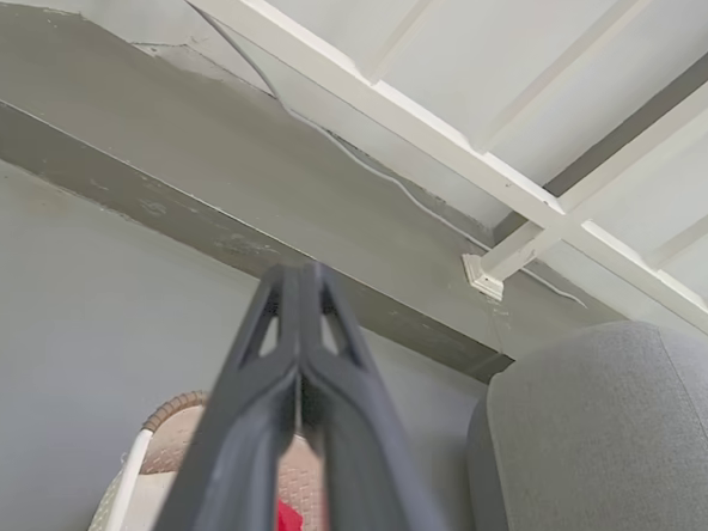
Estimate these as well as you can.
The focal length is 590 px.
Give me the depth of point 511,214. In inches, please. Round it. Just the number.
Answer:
45
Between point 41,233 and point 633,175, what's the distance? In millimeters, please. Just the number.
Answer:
786
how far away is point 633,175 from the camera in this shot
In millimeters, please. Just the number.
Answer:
873
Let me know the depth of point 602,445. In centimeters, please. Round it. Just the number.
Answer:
61
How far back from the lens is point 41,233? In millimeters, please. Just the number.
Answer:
595
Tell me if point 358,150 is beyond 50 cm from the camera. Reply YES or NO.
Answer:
YES
